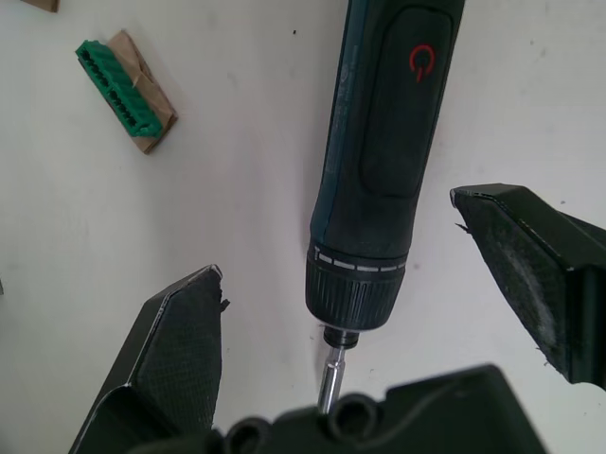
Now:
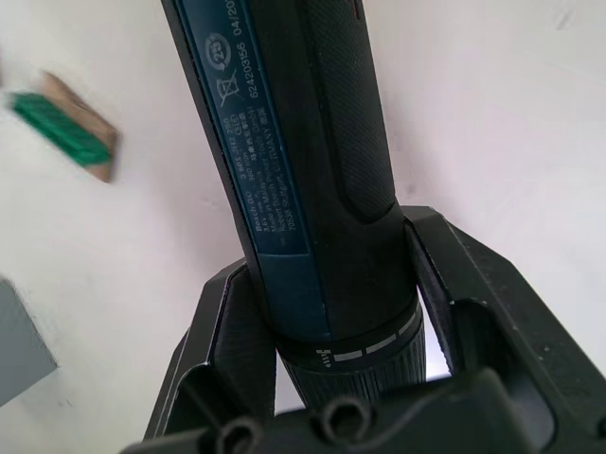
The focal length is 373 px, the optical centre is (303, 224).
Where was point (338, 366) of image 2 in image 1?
moved
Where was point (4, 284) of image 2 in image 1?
out of view
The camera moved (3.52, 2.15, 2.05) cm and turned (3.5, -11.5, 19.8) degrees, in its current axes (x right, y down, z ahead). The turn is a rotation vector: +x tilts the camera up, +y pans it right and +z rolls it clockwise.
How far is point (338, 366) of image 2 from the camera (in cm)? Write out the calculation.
Same point in image 1: it moved, so can't triangulate
Depth by eye ≈ 7.9 cm
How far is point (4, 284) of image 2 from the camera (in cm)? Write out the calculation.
Same point in image 1: out of view, so can't triangulate
Depth by eye ≈ 21.0 cm
